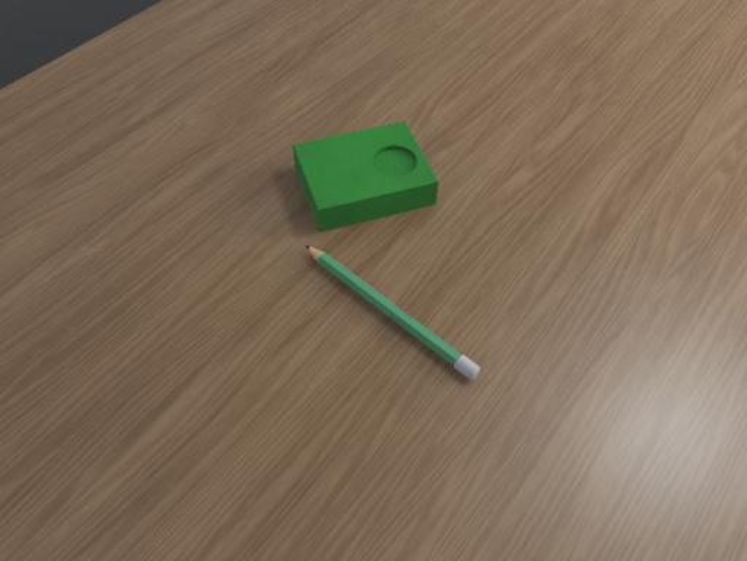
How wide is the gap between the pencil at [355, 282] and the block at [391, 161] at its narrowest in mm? About 16 millimeters
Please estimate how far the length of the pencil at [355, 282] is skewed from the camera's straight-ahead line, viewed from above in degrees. About 49 deg
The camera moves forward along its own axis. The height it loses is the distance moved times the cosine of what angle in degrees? About 37 deg
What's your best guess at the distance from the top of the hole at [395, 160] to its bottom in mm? About 4 millimeters
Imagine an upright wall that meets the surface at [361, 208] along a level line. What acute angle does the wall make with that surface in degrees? About 1 deg
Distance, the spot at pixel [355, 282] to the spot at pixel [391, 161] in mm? About 96 millimeters
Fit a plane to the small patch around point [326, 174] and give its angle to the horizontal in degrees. About 0 deg
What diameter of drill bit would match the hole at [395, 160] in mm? About 29 millimeters
